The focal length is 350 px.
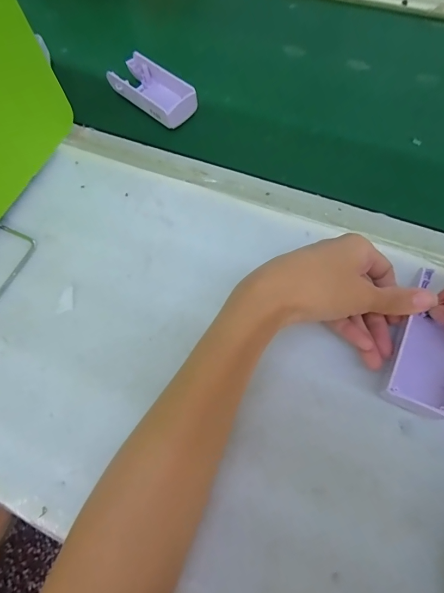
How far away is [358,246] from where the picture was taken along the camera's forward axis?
0.24 metres

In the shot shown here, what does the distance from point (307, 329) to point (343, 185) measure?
0.549 ft

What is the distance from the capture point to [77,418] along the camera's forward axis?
26.0 cm

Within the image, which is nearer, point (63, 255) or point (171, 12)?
point (63, 255)

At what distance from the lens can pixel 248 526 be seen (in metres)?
0.23

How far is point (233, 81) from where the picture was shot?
414 mm

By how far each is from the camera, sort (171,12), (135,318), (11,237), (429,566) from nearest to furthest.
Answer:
(429,566) < (135,318) < (11,237) < (171,12)

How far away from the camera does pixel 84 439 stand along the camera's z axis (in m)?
0.26

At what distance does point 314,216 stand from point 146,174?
0.560ft

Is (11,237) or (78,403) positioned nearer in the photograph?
(78,403)

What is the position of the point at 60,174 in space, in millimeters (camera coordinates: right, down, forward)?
(-165, -124, 353)

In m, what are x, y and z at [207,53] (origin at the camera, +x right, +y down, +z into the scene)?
(-0.020, -0.330, 0.470)

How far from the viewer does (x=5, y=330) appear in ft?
0.96

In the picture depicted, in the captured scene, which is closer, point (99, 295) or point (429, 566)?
point (429, 566)

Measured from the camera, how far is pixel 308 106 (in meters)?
0.40

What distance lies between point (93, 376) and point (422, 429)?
9.68 inches

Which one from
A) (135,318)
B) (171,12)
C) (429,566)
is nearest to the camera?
(429,566)

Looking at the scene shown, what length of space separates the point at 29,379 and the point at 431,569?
305mm

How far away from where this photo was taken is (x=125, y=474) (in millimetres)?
194

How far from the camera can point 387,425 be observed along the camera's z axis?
24.7 centimetres

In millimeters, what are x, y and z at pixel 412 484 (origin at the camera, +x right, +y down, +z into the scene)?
(127, 126, 232)

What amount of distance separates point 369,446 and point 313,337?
84 mm

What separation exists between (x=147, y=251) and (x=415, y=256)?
0.761ft
